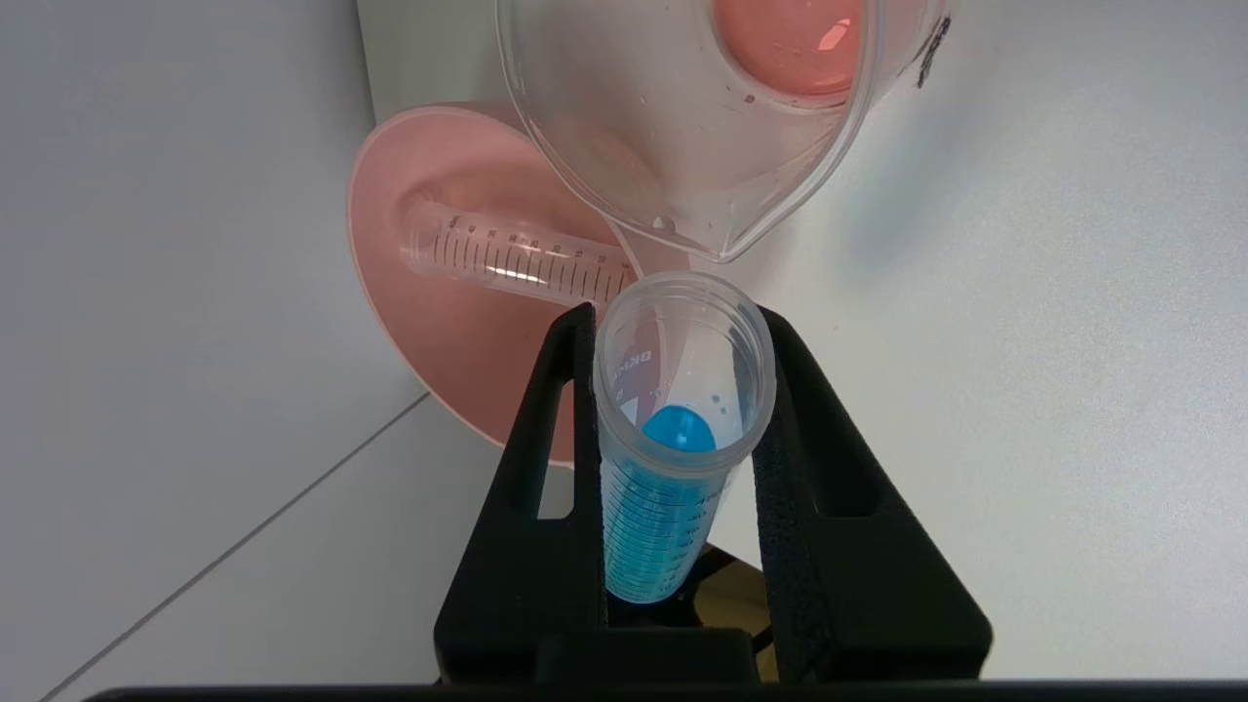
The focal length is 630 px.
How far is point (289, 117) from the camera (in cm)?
28.8
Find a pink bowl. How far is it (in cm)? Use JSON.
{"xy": [459, 342], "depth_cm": 30.3}
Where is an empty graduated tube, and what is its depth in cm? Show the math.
Location: (516, 258)
Edge pixels: (511, 291), (526, 224)
Apparent span = √((526 - 511)² + (291 - 224)²) = 69 px
Physical span ≈ 2.9 cm
Distance from the camera = focal length × physical span / apparent span = 630 × 2.9 / 69 = 26.5 cm
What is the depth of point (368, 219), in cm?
26.3
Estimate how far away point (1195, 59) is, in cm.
16.0
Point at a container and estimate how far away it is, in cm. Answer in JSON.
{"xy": [702, 128], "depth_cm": 23.4}
